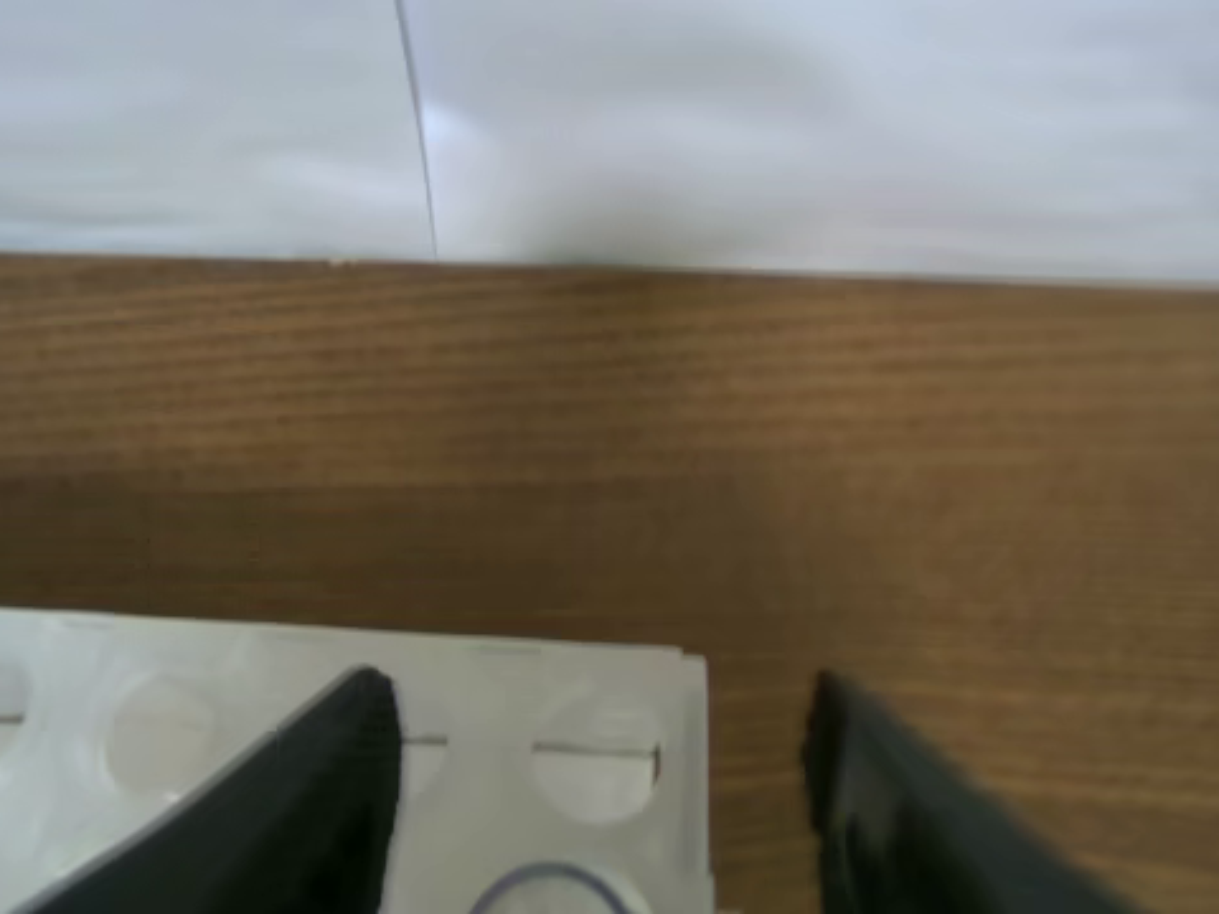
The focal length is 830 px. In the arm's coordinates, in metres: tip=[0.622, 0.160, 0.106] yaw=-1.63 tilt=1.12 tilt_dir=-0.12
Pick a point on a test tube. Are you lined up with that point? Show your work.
Test tube: at (539, 879)
Where the gripper would land if lowered straight down: (598, 748)
Gap right in the image ≈ -0.008 m
Gap up in the image ≈ -0.018 m
Image right, in the arm's axes = (cos(yaw), sin(yaw)) = (cos(-1.63), sin(-1.63)) = (-0.059, -0.998)
Image up, in the arm's axes = (-sin(yaw), cos(yaw)) = (0.998, -0.059)
Move = gap right × image right + gap up × image up = -0.008 × (-0.059, -0.998) + (-0.018) × (0.998, -0.059) = (-0.017, 0.009) m
Goal = tip + move = (0.622, 0.160) + (-0.017, 0.009) = (0.605, 0.169) m
Distance to move = √((-0.017)² + 0.009²) = 0.019 m
Lined up (within 0.02 m)? 0.019 < 0.02, so yes
